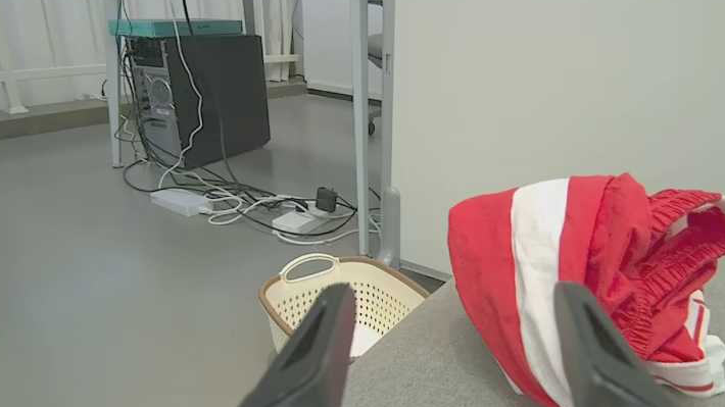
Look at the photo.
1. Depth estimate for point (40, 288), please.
Measured from the camera, point (40, 288) is 1.318 m away.
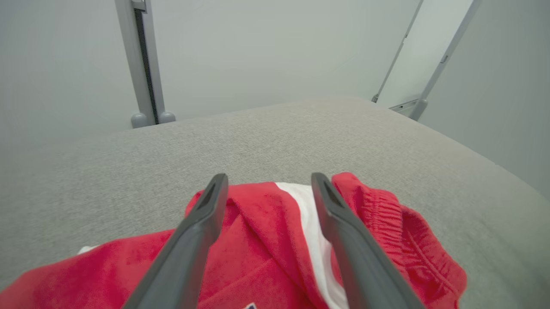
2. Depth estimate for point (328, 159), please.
Measured from the camera, point (328, 159) is 0.276 m away.
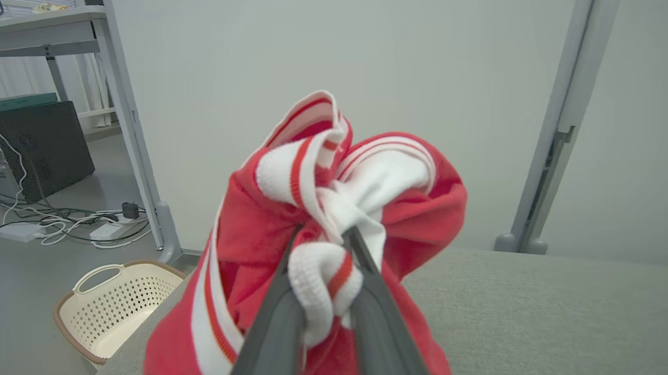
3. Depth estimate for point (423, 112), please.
Measured from the camera, point (423, 112) is 0.637 m away.
